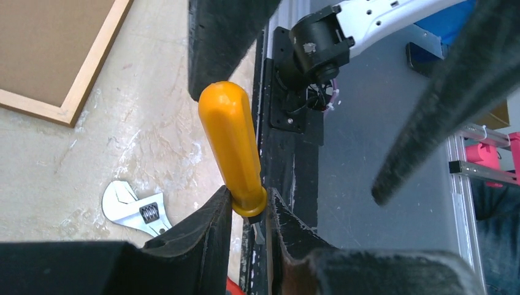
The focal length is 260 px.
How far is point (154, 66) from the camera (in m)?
0.38
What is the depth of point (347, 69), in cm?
56.0
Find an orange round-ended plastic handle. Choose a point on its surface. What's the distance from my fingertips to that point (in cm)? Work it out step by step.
Where the fingertips would meet: at (249, 193), depth ≈ 14.8 cm
Orange round-ended plastic handle: at (232, 144), depth ≈ 9.3 cm
Ahead = object depth - fingertip depth = 9.3 - 14.8 = -5.5 cm
Right of the fingertips ≈ -0.3 cm
Down from the fingertips ≈ -2.6 cm
Straight-line distance = √(ahead² + right² + down²) = √((-5.5)² + (-0.3)² + (-2.6)²) = 6.1 cm
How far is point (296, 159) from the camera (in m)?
0.45
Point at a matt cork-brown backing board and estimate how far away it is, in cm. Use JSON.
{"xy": [48, 43], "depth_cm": 31.7}
